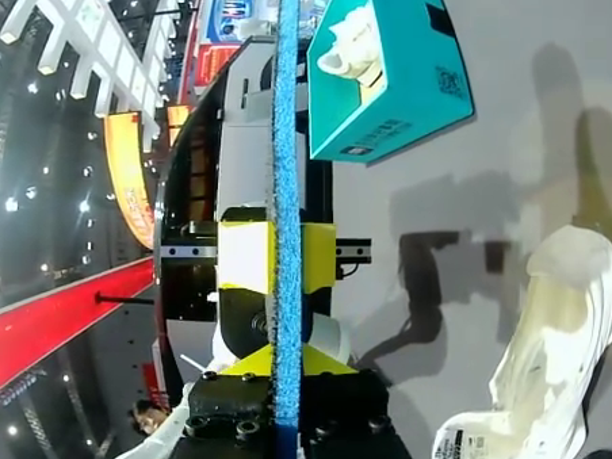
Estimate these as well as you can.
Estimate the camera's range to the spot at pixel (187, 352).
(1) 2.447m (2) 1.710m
(1) 2.447m
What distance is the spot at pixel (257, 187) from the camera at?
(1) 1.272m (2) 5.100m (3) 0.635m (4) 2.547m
(4) 2.547m
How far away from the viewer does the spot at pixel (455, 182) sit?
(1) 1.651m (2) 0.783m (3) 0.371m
(3) 0.371m
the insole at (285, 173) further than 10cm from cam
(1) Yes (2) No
(2) No
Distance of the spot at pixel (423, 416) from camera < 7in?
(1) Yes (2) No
(2) No
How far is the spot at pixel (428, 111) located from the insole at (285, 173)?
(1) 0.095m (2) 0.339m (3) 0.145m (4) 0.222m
(2) 0.339m
